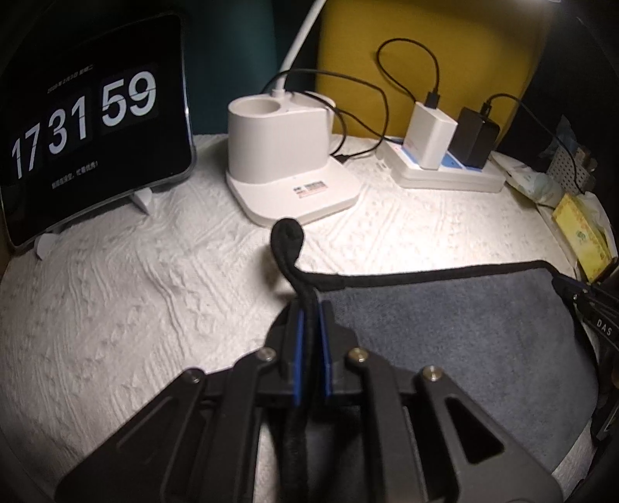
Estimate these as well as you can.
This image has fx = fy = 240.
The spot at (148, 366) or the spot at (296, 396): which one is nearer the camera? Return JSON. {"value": "spot at (296, 396)"}
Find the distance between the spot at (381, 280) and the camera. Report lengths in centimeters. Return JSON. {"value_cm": 14.1}
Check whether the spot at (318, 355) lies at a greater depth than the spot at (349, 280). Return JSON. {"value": false}
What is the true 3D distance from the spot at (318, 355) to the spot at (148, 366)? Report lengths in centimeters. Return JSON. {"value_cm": 9.5}
